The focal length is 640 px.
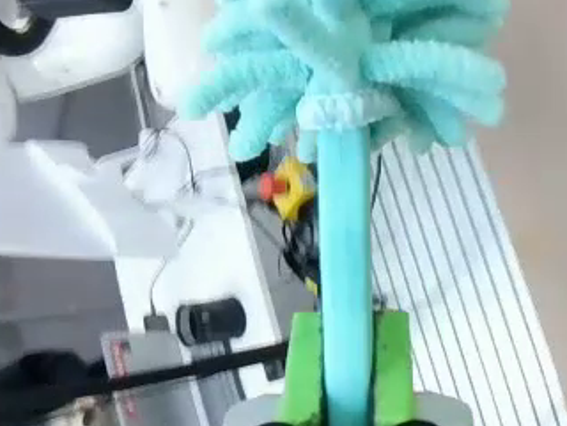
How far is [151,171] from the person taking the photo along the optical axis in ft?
4.223

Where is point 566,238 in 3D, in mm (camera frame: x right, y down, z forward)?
(278, 27, 589)

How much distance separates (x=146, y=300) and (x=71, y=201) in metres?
0.356

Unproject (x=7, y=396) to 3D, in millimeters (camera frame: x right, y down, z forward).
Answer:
(-270, 179, 570)

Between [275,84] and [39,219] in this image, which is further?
[39,219]

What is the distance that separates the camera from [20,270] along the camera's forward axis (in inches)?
117.68

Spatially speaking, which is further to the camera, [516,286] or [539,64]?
[516,286]

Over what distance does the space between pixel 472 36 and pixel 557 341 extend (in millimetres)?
559

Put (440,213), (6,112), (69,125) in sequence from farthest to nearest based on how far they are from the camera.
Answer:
1. (69,125)
2. (440,213)
3. (6,112)

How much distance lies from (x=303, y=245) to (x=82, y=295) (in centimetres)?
229.6

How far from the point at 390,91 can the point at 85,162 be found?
1229 mm

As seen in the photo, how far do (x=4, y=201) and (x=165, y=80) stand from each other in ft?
1.601

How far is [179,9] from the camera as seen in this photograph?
70.2 centimetres

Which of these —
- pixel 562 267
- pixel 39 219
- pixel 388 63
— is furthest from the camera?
pixel 39 219

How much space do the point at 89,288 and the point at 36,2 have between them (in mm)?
3031

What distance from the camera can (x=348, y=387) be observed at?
0.415 ft

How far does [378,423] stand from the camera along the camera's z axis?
11.7cm

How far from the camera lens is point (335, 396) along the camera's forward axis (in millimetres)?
127

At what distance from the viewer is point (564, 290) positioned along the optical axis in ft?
1.941

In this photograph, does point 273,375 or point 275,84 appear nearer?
point 275,84

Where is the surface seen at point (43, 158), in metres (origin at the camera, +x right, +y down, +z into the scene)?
(-0.498, -0.107, 1.261)

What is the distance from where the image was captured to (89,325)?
3092 millimetres

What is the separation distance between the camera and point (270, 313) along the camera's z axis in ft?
3.496
